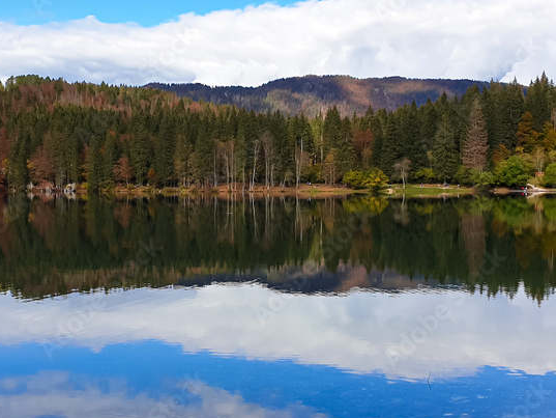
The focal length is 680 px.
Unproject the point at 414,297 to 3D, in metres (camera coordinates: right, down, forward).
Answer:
(4.65, 3.05, 24.06)

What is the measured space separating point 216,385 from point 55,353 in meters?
4.68

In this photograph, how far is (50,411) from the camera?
471 inches

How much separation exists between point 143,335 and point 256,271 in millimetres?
12925

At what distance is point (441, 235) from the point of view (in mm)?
44081

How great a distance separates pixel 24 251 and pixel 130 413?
83.7 feet

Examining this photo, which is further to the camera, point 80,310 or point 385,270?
point 385,270

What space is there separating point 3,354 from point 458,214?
53733 millimetres

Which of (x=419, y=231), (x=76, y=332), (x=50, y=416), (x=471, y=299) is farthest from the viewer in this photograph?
(x=419, y=231)

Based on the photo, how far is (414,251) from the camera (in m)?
36.4

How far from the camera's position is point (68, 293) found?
2390 cm

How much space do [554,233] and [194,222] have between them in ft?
85.3

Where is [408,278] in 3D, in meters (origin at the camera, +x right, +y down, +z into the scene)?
(5.18, 2.81, 28.14)

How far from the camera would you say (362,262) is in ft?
107

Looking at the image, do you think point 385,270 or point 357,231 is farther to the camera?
point 357,231

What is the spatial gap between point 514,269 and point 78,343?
66.3ft

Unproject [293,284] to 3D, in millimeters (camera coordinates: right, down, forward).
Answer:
(582, 2966, 26836)

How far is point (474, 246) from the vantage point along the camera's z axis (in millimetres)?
38771

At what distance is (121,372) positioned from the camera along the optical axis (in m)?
14.4

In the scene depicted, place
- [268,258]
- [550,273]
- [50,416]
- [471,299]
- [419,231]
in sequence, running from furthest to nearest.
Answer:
[419,231], [268,258], [550,273], [471,299], [50,416]

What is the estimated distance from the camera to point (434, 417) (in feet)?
39.9

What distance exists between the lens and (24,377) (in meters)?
14.0
